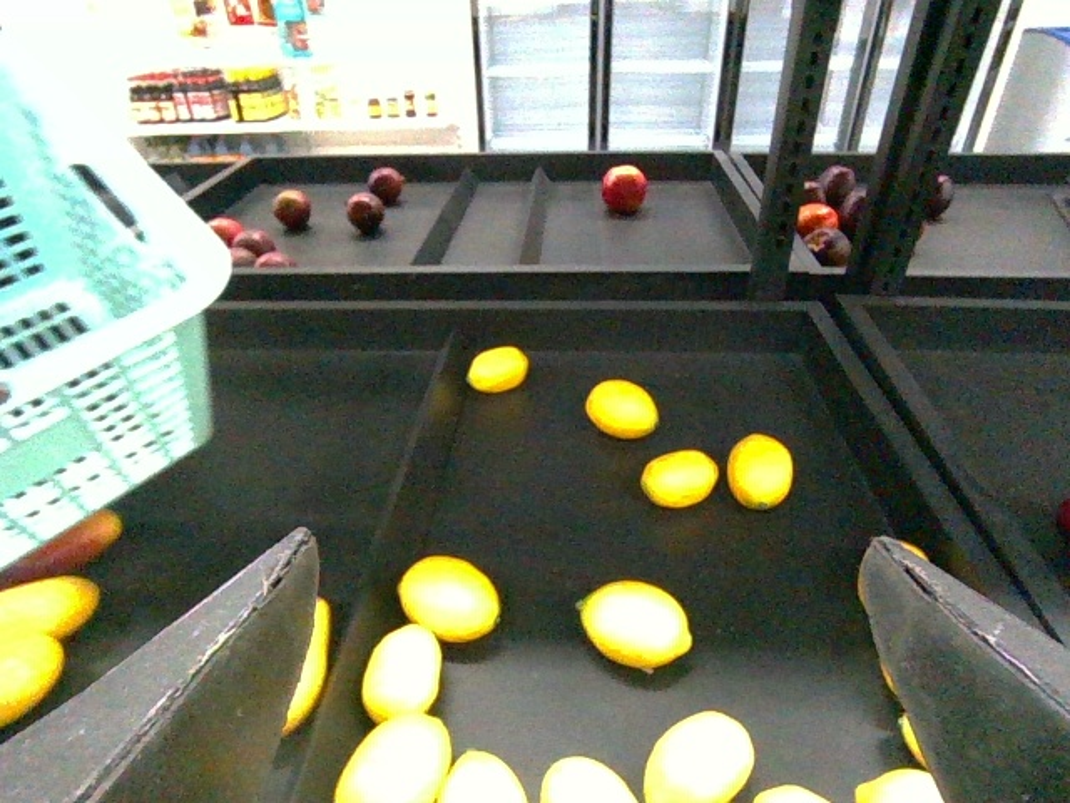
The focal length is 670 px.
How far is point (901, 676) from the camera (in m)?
0.094
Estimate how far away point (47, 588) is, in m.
0.491
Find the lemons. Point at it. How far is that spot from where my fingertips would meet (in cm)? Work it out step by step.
Where the fingertips would meet: at (588, 559), depth ≈ 10.0 cm
Lemons: at (634, 624), depth ≈ 54.0 cm
Ahead = object depth − fingertip depth = 54.0 − 10.0 = 44.0 cm
Right of the fingertips ≈ 7.2 cm
Down from the fingertips ≈ 15.2 cm
Straight-line distance = √(ahead² + right² + down²) = √(44.0² + 7.2² + 15.2²) = 47.1 cm
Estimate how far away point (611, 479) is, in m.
0.748
